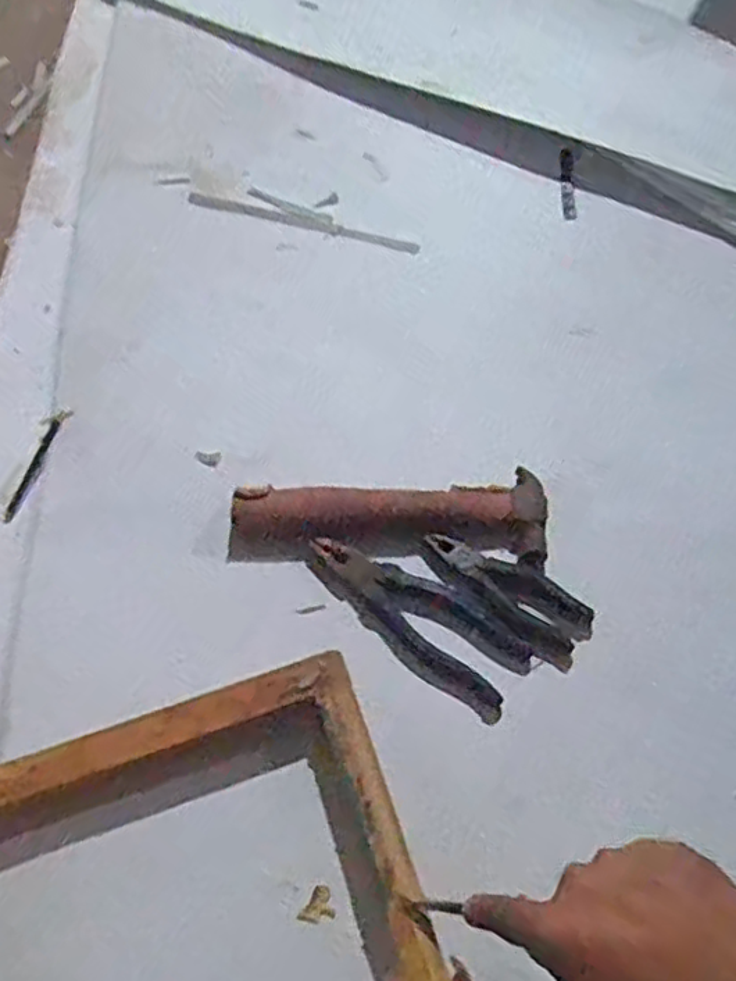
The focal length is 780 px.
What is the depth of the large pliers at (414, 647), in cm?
62.9
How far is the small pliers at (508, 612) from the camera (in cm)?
63.4
